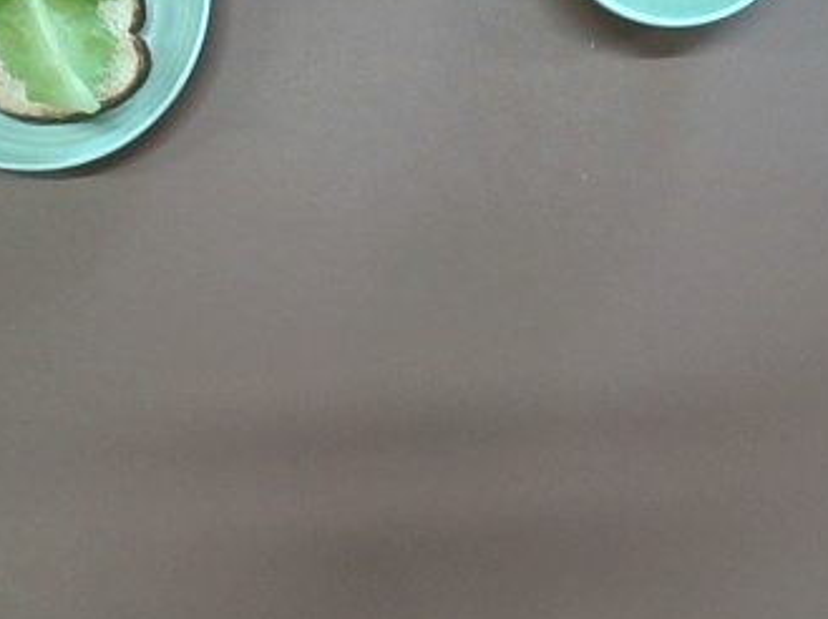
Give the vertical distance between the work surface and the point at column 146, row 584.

0.000 m

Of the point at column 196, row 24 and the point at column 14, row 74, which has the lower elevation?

The point at column 196, row 24

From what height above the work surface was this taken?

0.555 m

